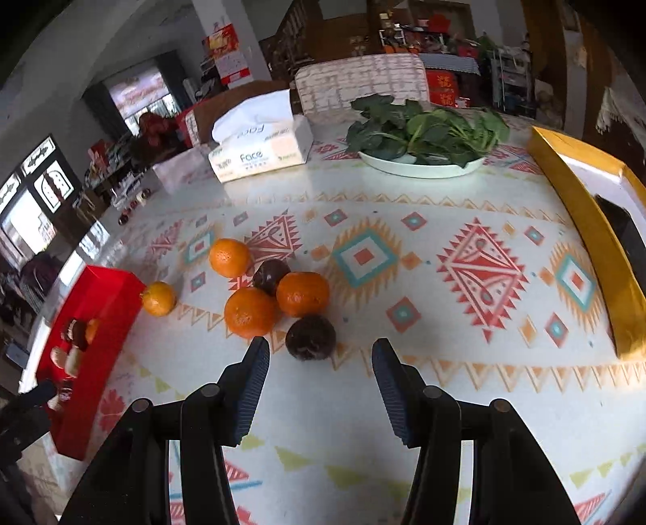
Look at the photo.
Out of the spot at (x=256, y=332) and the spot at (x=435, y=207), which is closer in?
the spot at (x=256, y=332)

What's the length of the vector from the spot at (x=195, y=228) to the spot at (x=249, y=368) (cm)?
25.6 cm

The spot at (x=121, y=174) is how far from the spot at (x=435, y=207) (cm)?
432.2 cm

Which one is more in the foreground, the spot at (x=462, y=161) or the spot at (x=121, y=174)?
the spot at (x=462, y=161)

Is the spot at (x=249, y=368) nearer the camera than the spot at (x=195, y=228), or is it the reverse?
the spot at (x=249, y=368)

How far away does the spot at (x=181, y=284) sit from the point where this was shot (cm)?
22.3 cm

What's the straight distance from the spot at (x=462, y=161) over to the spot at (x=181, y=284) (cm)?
29.6 cm

